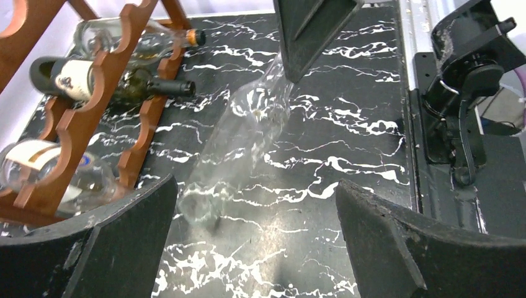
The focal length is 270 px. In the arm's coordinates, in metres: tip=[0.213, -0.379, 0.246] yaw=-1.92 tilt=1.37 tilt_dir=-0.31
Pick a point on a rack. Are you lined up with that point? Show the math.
Rack: pixel (28, 207)
Going straight down, the gripper lands at: (285, 247)
Error right in the picture ≈ -0.246 m
Error up in the picture ≈ 0.020 m
Picture right, in the arm's axes = (cos(yaw), sin(yaw)) = (cos(-1.92), sin(-1.92)) = (-0.342, -0.940)
Picture up, in the arm's axes = (-sin(yaw), cos(yaw)) = (0.940, -0.342)
Move = error right * picture right + error up * picture up = -0.246 * (-0.342, -0.940) + 0.020 * (0.940, -0.342) = (0.103, 0.224) m
Target = tip + move = (0.213, -0.379) + (0.103, 0.224) = (0.316, -0.155) m
Distance to move = sqrt(0.103^2 + 0.224^2) = 0.247 m
Lined up (within 0.02 m)? 0.247 >= 0.02, so no
